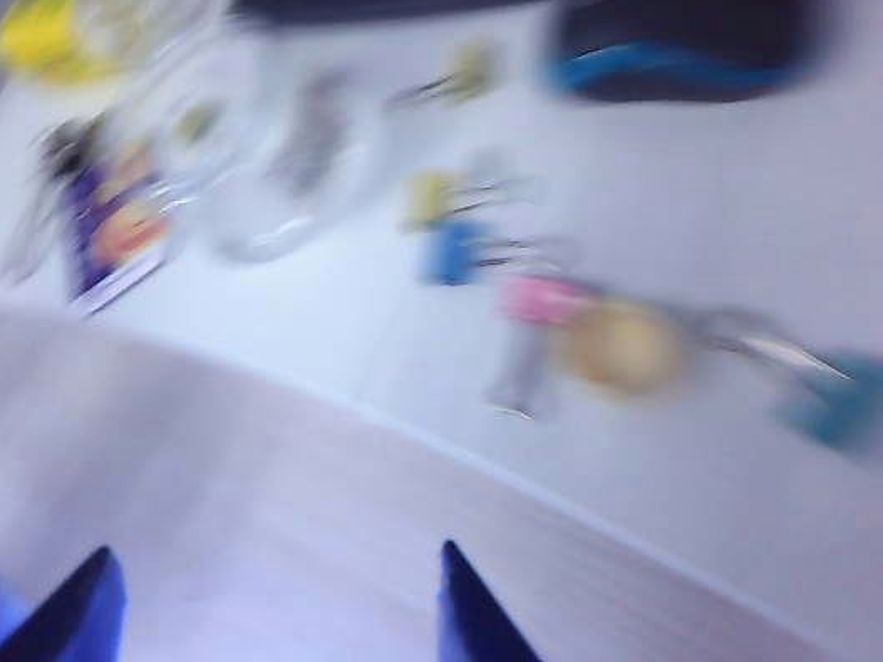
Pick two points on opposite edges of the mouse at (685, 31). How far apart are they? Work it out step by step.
Actual size: about 8.3 cm
Edge pixels: (555, 31), (806, 31)
Size in pixels = 806 - 555 = 251 px
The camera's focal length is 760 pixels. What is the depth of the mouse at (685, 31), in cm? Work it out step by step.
Distance = focal length * actual size / size in pixels = 760 * 8.3 / 251 = 25.1 cm
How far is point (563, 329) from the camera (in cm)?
25.7
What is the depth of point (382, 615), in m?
0.31
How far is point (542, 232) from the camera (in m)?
0.28
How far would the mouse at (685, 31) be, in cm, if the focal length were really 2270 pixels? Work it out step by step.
Distance = focal length * actual size / size in pixels = 2270 * 8.3 / 251 = 75.1 cm
